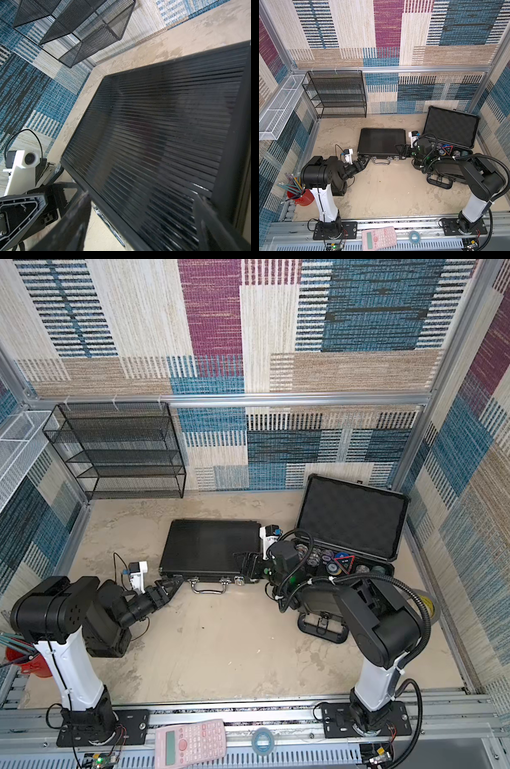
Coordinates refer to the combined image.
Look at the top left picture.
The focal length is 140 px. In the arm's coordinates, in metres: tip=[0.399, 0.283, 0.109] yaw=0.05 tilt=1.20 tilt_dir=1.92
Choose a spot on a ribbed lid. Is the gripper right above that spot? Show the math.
Ribbed lid: at (162, 130)
Spot straight below the gripper: (170, 211)
Gap right in the image ≈ -0.001 m
Gap up in the image ≈ 0.077 m
Image right, in the arm's axes = (cos(yaw), sin(yaw)) = (cos(0.05), sin(0.05)) = (0.999, 0.050)
Image up, in the arm's axes = (-sin(yaw), cos(yaw)) = (-0.050, 0.999)
Move = gap right × image right + gap up × image up = -0.001 × (0.999, 0.050) + 0.077 × (-0.050, 0.999) = (-0.005, 0.077) m
Target = tip + move = (0.399, 0.283) + (-0.005, 0.077) = (0.394, 0.360) m
Length of the move = √((-0.005)² + 0.077²) = 0.077 m
Lined up (within 0.02 m)? 0.077 ≥ 0.02, so no
